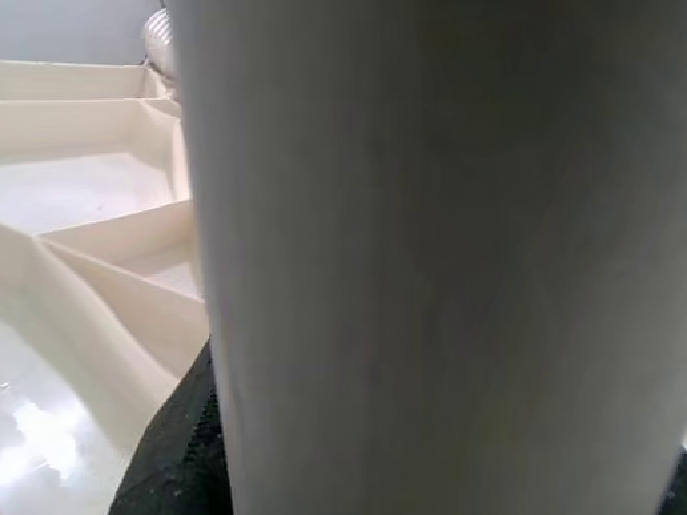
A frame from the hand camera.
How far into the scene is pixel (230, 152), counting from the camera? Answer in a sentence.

From the look of it, pixel (230, 152) is 54 millimetres from the camera.

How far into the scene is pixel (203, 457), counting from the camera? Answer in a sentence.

From the look of it, pixel (203, 457) is 63 millimetres from the camera.

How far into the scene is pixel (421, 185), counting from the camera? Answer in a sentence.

From the look of it, pixel (421, 185) is 48 millimetres from the camera.

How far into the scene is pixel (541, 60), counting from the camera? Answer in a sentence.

From the look of it, pixel (541, 60) is 45 millimetres from the camera.

